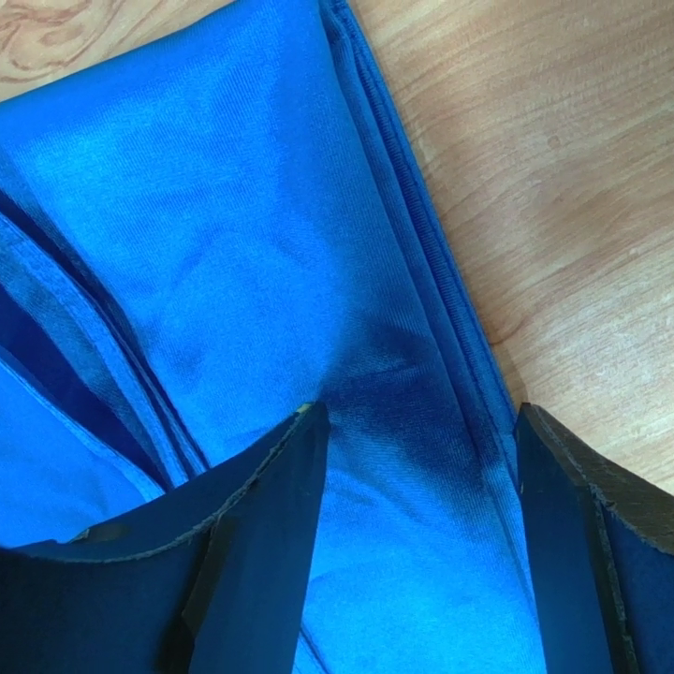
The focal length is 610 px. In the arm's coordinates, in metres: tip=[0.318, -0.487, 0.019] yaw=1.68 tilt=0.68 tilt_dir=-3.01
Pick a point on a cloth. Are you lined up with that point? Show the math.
Cloth: pixel (136, 263)
Spot straight below the gripper: (422, 419)
Offset right in the picture ≈ -0.067 m
Offset up in the picture ≈ 0.038 m
Picture right, in the arm's axes = (cos(yaw), sin(yaw)) = (cos(1.68), sin(1.68)) = (-0.109, 0.994)
Picture up, in the arm's axes = (-sin(yaw), cos(yaw)) = (-0.994, -0.109)
Move = offset right × picture right + offset up × picture up = -0.067 × (-0.109, 0.994) + 0.038 × (-0.994, -0.109) = (-0.030, -0.071) m
Target = tip + move = (0.318, -0.487) + (-0.030, -0.071) = (0.288, -0.558) m
Length of the move = √((-0.030)² + (-0.071)²) = 0.077 m
Lined up (within 0.02 m)? 0.077 ≥ 0.02, so no
